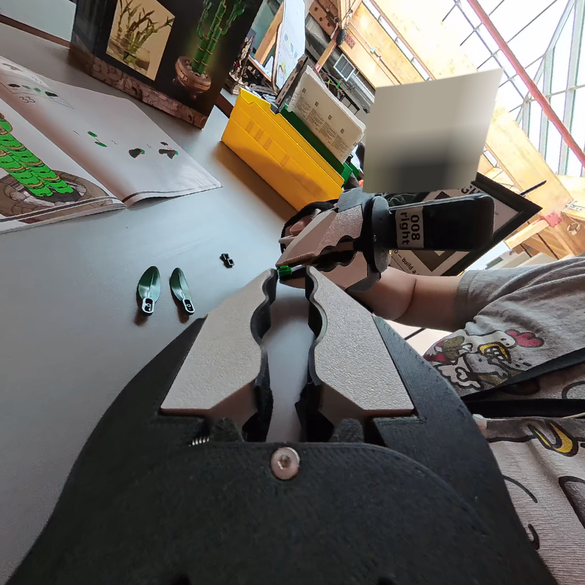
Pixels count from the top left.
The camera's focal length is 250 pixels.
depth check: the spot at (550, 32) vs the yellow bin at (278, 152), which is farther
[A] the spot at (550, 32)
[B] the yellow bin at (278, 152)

[A]

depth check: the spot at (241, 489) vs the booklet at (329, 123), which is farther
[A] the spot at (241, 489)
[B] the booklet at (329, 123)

[B]

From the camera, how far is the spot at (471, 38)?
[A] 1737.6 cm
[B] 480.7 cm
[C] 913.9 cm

[B]

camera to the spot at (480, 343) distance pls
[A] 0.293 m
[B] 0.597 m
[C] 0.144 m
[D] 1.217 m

[A]

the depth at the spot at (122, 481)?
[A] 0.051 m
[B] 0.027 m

[A]

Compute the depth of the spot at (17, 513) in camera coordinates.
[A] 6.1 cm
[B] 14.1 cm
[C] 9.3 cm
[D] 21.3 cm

[C]

